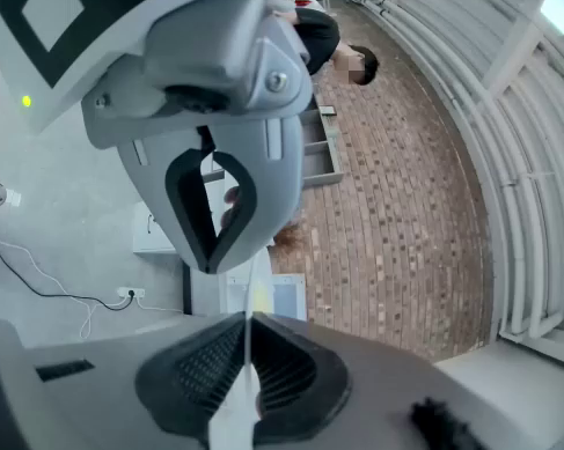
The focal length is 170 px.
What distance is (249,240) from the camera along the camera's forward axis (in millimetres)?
104

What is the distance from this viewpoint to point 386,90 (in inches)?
46.80

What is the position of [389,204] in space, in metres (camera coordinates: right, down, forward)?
(0.711, -0.134, 1.088)

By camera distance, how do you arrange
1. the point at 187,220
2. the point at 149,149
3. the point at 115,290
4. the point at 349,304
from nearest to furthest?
1. the point at 149,149
2. the point at 187,220
3. the point at 115,290
4. the point at 349,304

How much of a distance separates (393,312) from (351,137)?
4.018ft

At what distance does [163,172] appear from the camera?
0.272ft

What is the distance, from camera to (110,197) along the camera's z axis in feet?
2.38

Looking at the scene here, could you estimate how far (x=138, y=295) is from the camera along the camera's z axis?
0.81m

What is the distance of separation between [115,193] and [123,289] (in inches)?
23.23

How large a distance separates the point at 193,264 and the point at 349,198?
1.17 meters

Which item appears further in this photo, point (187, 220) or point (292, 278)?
point (292, 278)

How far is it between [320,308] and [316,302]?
4.4 cm

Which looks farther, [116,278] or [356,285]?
[356,285]

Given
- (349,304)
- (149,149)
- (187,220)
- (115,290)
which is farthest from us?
(349,304)

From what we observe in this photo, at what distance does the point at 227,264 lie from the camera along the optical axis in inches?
4.65

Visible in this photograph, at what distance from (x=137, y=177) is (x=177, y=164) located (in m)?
0.03

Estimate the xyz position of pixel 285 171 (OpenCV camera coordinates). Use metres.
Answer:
(0.002, -0.026, 0.083)

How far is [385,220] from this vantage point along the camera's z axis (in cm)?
108.2

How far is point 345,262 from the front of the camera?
1.09 m

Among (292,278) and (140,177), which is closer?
(140,177)

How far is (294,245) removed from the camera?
3.834 feet

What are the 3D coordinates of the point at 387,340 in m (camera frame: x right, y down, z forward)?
(0.710, 0.739, 0.961)

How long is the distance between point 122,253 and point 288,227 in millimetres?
1082
